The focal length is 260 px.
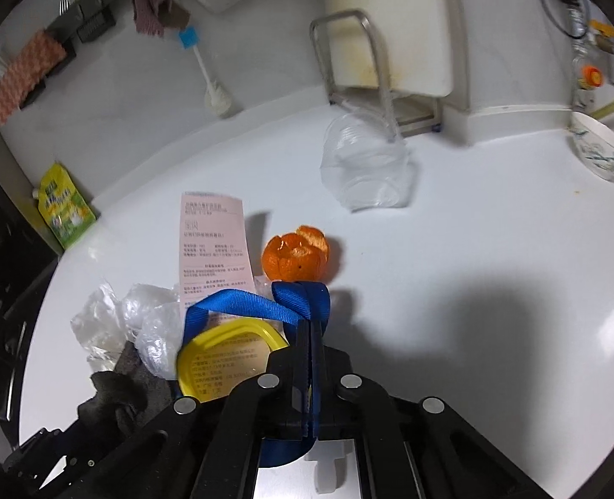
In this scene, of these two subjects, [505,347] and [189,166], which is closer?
[505,347]

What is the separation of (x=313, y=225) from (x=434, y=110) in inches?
8.93

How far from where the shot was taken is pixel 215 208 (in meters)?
0.199

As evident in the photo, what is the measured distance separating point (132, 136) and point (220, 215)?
37.4cm

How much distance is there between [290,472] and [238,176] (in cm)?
32.3

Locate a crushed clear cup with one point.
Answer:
[364, 166]

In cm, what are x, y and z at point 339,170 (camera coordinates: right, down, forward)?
(2.7, -6.6, 21.2)

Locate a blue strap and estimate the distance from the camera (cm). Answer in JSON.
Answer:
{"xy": [254, 304], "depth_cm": 13.3}

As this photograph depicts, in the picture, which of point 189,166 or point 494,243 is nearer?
point 494,243

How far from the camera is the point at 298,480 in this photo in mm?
98

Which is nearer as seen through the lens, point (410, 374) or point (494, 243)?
point (410, 374)

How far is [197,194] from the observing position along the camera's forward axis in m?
0.194

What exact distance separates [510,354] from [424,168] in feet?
0.638

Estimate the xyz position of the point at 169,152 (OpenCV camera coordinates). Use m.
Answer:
(-0.263, -0.191, 0.430)

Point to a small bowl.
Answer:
[603,153]

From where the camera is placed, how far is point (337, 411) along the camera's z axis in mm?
67

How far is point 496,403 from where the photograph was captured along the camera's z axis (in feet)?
0.315

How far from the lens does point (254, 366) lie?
133mm

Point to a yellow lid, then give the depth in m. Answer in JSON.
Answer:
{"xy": [219, 357], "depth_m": 0.134}

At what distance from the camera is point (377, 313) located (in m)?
0.156

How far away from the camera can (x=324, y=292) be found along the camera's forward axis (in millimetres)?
138

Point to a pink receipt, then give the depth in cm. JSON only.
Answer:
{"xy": [211, 243], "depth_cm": 18.7}
